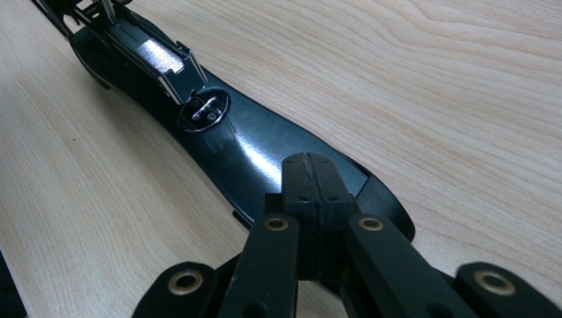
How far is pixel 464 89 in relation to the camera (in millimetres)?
144

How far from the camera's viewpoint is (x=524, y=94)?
0.137m

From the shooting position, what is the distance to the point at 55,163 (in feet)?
0.550

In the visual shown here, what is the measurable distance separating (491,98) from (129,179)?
7.41 inches

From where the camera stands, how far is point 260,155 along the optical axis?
0.402ft

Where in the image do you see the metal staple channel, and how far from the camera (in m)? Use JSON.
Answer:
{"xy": [155, 56], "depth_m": 0.133}

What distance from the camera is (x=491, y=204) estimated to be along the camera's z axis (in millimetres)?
116

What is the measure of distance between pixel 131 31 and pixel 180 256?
0.376 ft

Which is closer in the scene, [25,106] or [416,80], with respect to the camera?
[416,80]

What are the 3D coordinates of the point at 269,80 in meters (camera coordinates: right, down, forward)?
(-0.006, -0.046, 0.170)

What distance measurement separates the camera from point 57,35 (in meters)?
0.234

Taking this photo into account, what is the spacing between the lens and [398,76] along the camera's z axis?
155mm

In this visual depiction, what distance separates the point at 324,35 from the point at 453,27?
74 millimetres

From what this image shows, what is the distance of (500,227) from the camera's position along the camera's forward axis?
0.368 ft

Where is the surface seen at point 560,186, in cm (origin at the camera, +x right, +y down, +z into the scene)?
(11.3, 1.1, 11.5)

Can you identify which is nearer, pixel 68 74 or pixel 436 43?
pixel 436 43

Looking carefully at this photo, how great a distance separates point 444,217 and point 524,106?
0.070 m

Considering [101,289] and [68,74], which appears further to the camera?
[68,74]
